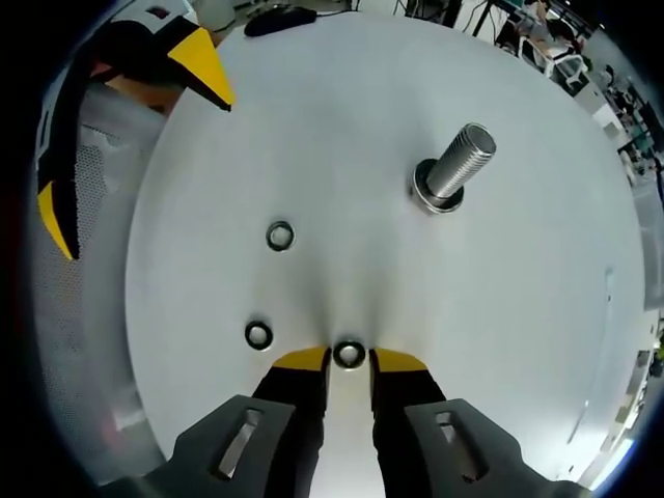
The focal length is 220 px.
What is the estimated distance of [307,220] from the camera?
0.433 feet

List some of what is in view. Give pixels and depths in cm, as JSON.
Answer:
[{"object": "small washer", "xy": [350, 356], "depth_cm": 11.7}]

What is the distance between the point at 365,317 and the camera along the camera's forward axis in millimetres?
122

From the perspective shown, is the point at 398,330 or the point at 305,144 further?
the point at 305,144

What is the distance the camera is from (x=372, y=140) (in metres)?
0.141

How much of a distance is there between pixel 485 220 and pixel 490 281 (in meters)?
0.043

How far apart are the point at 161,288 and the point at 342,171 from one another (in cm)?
16.0

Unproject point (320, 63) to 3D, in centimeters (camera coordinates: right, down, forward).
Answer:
(-1.9, -18.8, 15.9)

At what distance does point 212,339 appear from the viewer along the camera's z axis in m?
0.121

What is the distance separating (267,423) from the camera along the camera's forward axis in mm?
50

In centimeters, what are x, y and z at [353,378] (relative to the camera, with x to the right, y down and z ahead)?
(0.8, 7.5, 11.6)

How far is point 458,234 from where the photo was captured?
0.425ft

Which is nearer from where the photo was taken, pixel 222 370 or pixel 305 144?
pixel 222 370

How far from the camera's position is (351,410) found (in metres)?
0.113

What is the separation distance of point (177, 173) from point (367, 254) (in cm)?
16.8

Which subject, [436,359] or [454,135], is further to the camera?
[454,135]

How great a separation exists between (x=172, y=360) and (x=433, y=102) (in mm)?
304

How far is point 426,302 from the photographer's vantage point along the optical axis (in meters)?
0.123
